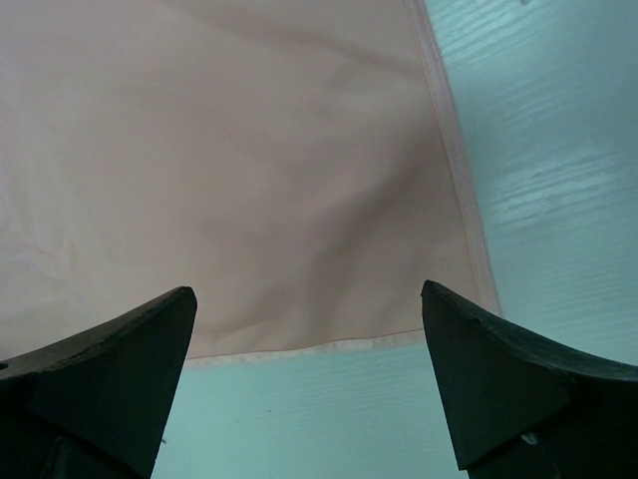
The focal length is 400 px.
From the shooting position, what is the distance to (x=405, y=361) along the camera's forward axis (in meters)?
0.227

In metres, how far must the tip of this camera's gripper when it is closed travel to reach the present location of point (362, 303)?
0.079

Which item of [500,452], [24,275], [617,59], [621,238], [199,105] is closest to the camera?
[500,452]

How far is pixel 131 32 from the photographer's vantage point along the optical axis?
203mm

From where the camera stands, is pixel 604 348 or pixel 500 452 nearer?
pixel 500 452

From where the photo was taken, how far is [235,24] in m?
0.188

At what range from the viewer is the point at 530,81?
16.4cm

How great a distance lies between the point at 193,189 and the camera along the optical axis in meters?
0.225

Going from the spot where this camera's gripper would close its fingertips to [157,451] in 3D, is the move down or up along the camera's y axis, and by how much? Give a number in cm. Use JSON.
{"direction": "down", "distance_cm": 4.3}

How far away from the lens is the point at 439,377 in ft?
0.428

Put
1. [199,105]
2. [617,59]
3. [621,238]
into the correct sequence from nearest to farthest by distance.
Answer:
[617,59] < [621,238] < [199,105]

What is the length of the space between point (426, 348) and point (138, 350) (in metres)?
0.162

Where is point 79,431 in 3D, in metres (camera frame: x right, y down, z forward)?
(-0.049, 0.038, 0.079)

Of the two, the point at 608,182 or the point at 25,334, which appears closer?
the point at 608,182

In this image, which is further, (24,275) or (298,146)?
(24,275)

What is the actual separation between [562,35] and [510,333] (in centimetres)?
13.2

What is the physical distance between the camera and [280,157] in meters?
0.205

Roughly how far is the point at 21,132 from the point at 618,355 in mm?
361

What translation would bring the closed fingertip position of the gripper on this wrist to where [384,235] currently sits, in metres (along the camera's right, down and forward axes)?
(0.038, -0.023, 0.055)

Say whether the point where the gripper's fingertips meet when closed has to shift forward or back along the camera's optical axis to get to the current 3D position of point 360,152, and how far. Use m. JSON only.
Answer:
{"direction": "forward", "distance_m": 0.044}

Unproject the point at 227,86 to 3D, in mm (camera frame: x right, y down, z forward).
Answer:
(-47, -79, 200)

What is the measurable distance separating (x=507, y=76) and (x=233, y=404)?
0.257m

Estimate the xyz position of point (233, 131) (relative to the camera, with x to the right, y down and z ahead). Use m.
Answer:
(-0.046, -0.058, 0.207)

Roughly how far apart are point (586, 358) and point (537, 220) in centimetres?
11.9

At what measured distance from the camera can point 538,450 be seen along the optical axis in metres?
0.071

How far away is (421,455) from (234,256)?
17.1 centimetres

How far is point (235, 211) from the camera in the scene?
22.3cm
